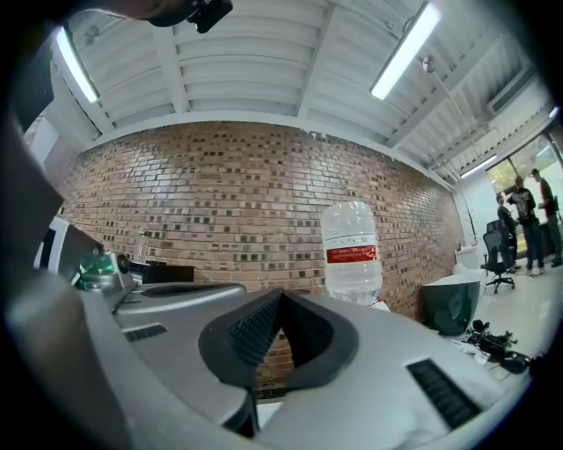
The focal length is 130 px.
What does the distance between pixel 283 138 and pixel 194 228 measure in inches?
43.72

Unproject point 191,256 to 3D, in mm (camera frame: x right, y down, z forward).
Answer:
(-581, 219, 740)

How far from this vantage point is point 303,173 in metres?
1.081

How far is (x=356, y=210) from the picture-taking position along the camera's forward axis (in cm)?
47.8

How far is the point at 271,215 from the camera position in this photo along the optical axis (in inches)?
36.23

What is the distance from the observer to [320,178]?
1102mm

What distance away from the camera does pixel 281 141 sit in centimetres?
115.2

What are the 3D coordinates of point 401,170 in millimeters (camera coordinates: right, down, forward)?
(1790, -781, 1517)

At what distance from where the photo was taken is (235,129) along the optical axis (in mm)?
1103

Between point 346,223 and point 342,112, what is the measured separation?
184.6cm

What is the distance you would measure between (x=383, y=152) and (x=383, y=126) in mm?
479

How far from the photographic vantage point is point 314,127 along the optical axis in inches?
51.68

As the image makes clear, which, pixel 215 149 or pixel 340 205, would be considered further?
pixel 215 149

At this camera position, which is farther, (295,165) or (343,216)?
(295,165)

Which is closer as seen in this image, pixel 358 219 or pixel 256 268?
pixel 358 219

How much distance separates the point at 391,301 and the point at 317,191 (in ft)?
4.029

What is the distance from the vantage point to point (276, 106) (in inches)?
53.84

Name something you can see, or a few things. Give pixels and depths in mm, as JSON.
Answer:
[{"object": "bottle", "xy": [352, 250], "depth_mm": 438}]
